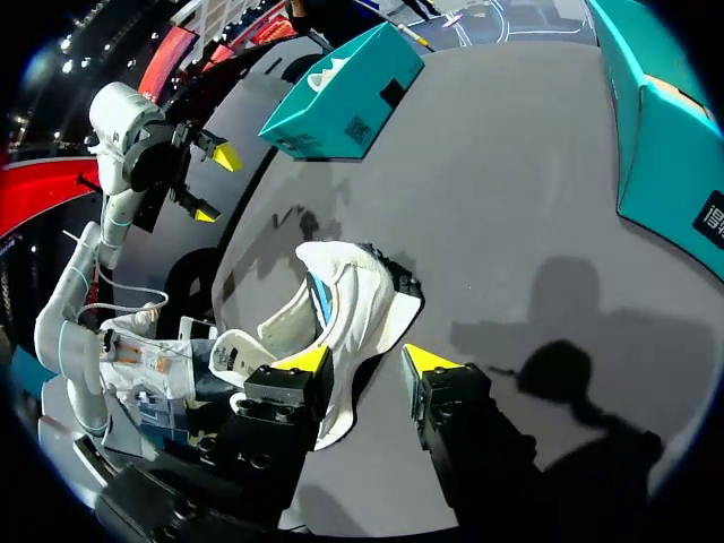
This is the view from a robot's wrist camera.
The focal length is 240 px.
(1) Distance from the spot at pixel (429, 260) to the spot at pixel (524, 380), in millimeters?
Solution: 159
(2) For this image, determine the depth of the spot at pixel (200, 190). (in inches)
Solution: 77.6
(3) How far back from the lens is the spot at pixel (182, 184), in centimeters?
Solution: 27.8
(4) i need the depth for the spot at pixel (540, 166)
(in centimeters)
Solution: 19.0
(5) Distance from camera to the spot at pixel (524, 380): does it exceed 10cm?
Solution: yes
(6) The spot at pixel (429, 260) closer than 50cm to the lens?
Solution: yes
